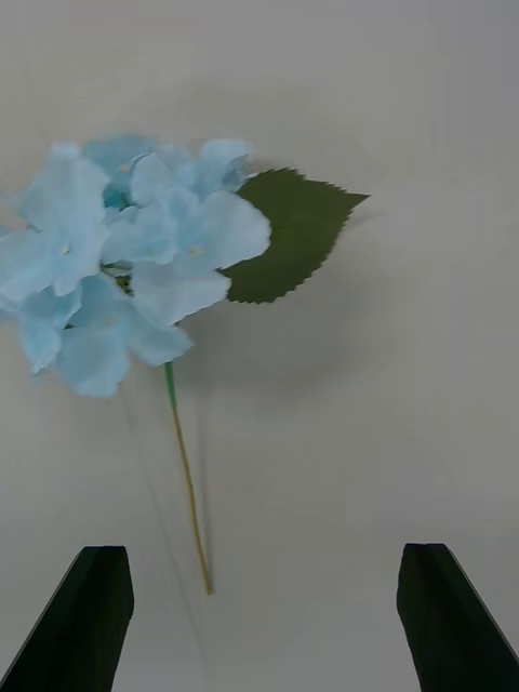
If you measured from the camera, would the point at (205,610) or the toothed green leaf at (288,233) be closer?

the toothed green leaf at (288,233)

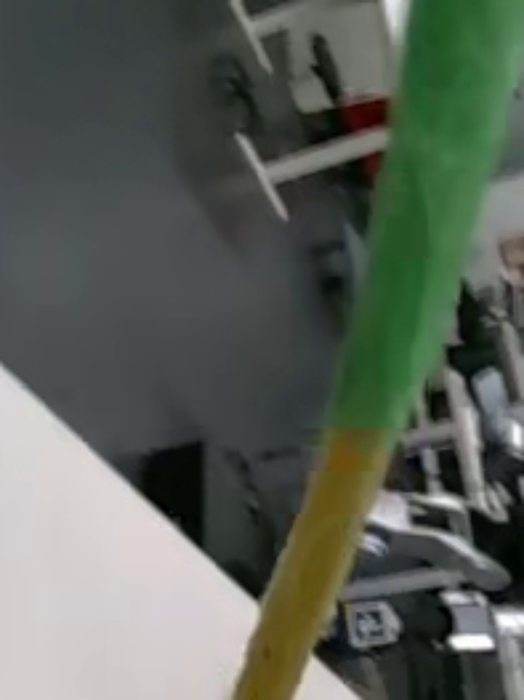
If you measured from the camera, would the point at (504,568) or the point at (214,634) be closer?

the point at (214,634)

